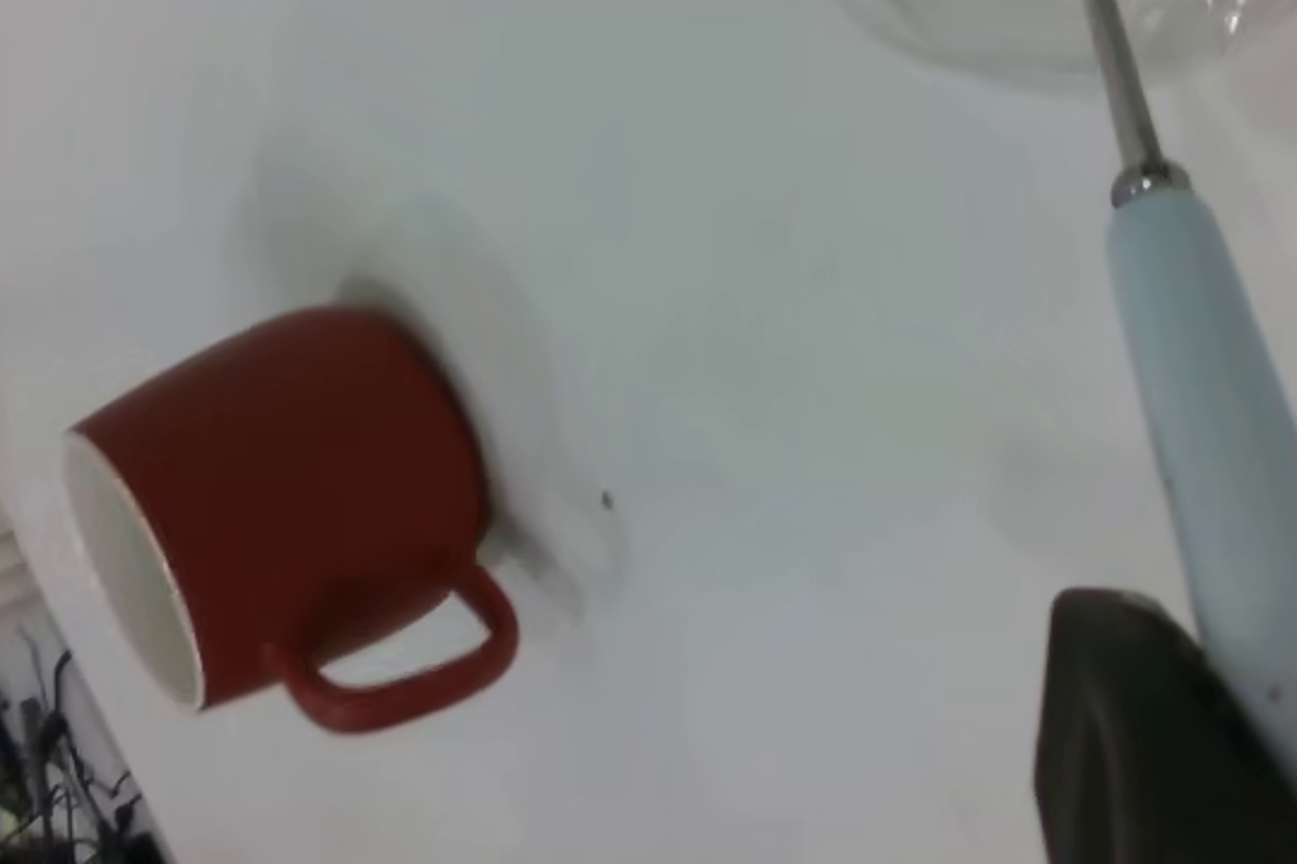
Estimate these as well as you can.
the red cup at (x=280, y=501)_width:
4.3 inches
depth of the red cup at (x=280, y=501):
14.1 inches
